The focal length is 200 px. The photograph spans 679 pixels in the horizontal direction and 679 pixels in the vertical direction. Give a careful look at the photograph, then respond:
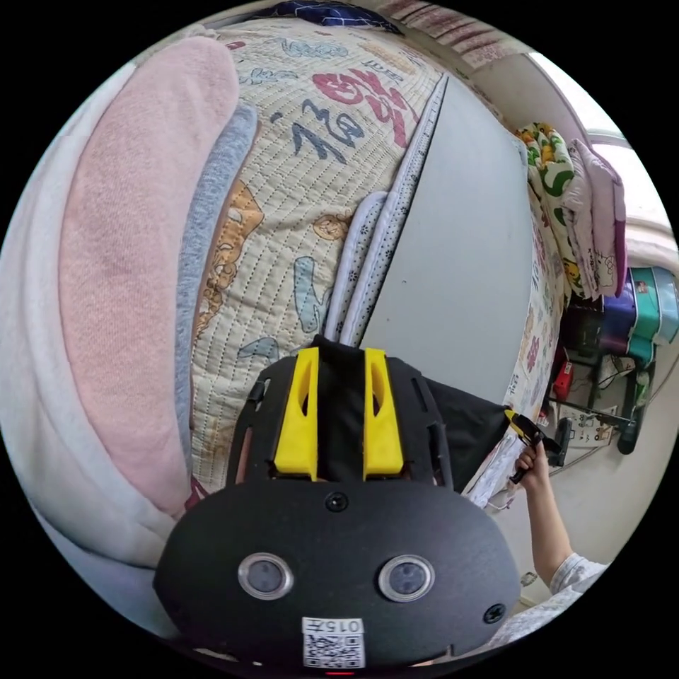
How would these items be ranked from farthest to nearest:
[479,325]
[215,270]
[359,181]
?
[479,325], [359,181], [215,270]

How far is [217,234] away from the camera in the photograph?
18.5 centimetres

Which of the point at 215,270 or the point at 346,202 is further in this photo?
the point at 346,202

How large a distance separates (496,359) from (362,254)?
0.490 meters

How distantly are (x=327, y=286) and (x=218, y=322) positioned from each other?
152mm

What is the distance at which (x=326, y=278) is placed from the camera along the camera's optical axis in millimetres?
266

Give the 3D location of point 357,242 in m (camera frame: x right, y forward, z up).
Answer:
(0.024, 0.266, 0.150)

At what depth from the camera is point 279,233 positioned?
8.95 inches

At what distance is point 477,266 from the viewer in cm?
35.9

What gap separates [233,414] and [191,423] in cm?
6.3

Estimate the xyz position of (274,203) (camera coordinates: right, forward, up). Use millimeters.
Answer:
(-91, 219, 193)

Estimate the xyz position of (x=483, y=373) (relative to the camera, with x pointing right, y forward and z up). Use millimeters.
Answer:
(372, 438, -72)

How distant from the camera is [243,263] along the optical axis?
21.7cm

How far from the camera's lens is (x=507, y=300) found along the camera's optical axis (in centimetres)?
44.9

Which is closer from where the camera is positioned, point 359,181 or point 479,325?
point 359,181

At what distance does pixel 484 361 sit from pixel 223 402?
558 mm

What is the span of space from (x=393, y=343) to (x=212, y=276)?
26.5 centimetres

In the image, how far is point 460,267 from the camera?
1.091 feet

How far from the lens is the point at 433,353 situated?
335 millimetres

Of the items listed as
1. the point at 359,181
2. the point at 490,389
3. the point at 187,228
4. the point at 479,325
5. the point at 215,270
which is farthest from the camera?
the point at 490,389

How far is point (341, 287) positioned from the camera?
268 mm

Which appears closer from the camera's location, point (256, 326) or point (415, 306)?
point (256, 326)

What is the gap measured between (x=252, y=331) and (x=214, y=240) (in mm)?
123
